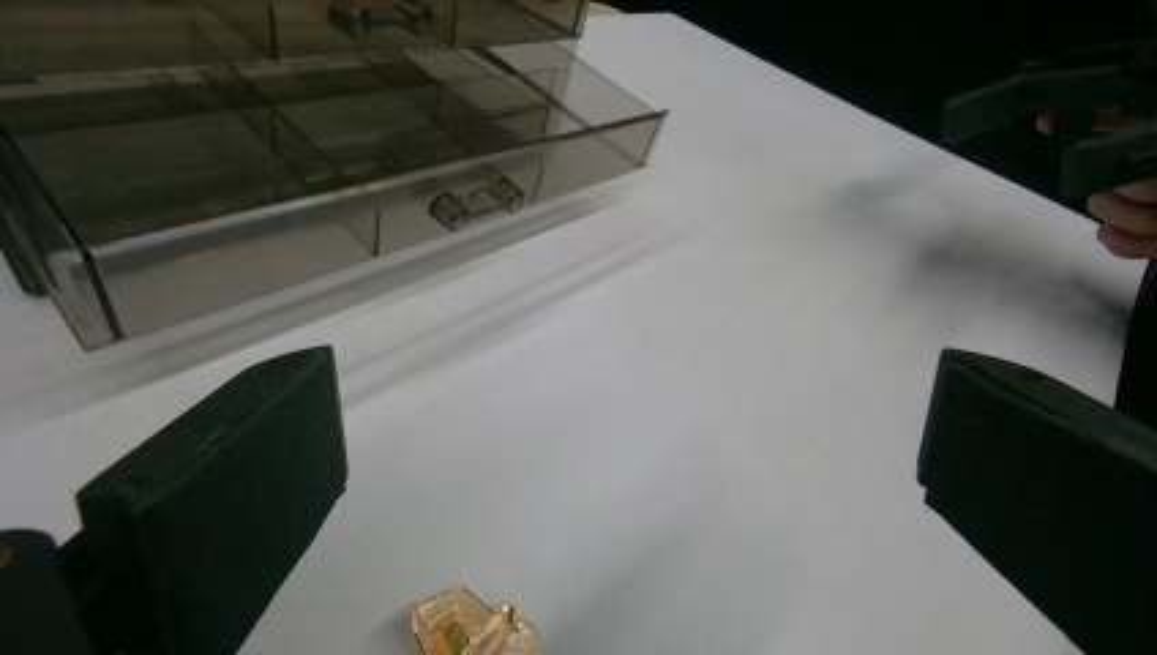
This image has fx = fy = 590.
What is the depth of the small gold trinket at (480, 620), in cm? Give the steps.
Actual size ≈ 2.9 cm
Edge pixels: (410, 620), (525, 620)
Apparent size = 525 − 410 = 115 px
Depth = focal length × actual size / apparent size = 590 × 2.9 / 115 = 14.9 cm
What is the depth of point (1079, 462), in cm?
6.5
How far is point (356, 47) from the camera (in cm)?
20.6
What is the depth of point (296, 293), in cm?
22.3
